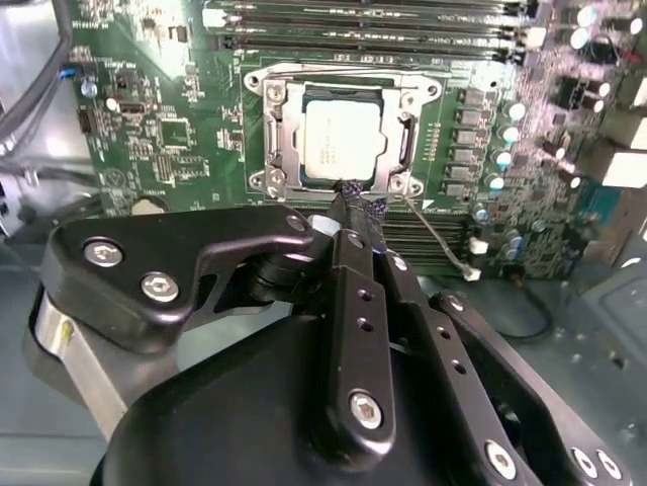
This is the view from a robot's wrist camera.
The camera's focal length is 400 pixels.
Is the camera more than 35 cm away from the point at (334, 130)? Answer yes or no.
no
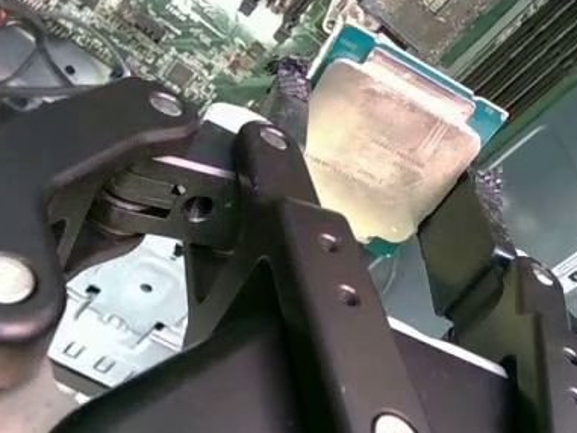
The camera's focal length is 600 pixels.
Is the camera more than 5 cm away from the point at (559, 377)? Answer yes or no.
yes
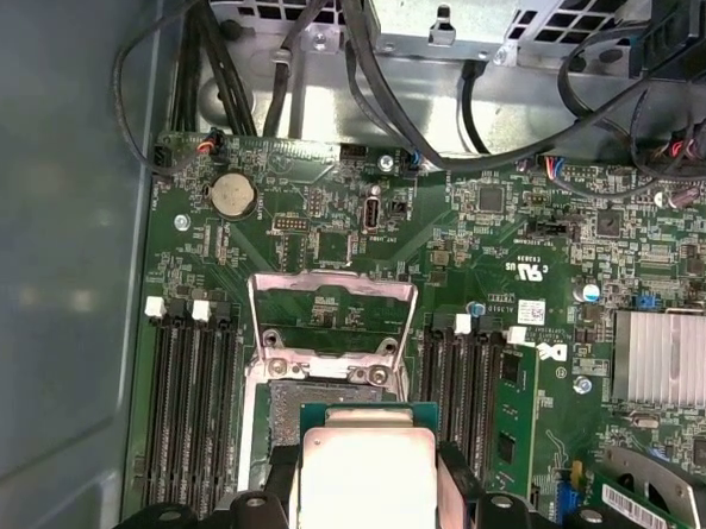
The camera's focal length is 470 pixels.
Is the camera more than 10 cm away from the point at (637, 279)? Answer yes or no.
yes
